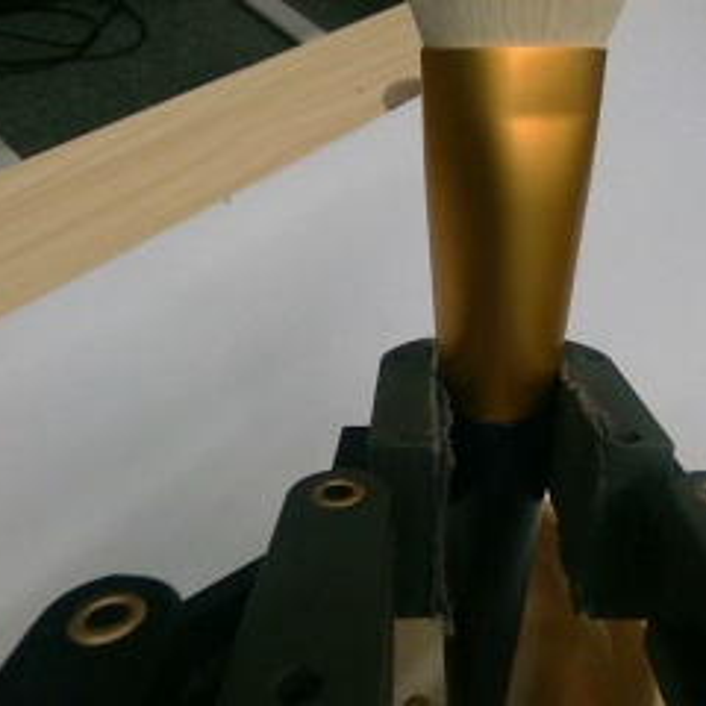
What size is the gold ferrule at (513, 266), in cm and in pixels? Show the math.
Real size ≈ 4.9 cm
Endpoints: (513, 48), (513, 419)
Apparent size = 419 - 48 = 371 px
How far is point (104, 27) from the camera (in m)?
1.350
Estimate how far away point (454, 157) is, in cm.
7.9
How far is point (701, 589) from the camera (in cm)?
6.2
